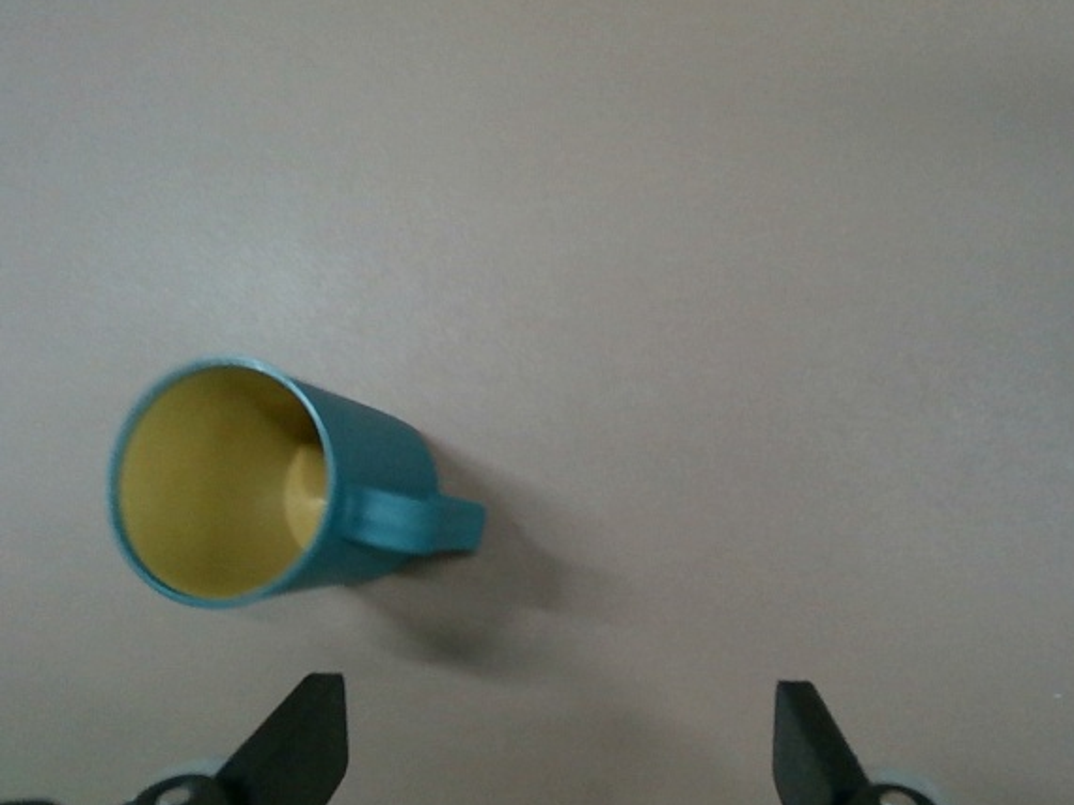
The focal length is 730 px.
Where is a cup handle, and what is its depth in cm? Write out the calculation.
Position in the image: (395, 521)
Edges: (411, 554), (416, 498)
Size in pixels = √((416 − 411)² + (554 − 498)²) = 56 px
Real size ≈ 1.9 cm
Distance = focal length × real size ÷ size in pixels = 730 × 1.9 ÷ 56 = 24.8 cm
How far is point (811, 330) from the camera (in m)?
0.30
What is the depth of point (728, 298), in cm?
31.1
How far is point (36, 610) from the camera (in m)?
0.35
